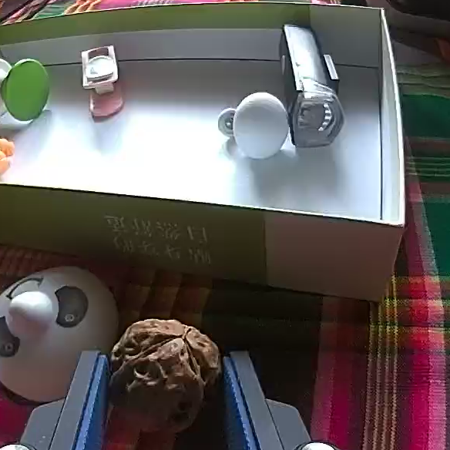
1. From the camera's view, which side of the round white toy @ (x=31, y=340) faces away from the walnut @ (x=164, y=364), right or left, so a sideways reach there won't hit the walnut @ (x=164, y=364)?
left
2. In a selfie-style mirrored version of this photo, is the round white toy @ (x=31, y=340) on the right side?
yes
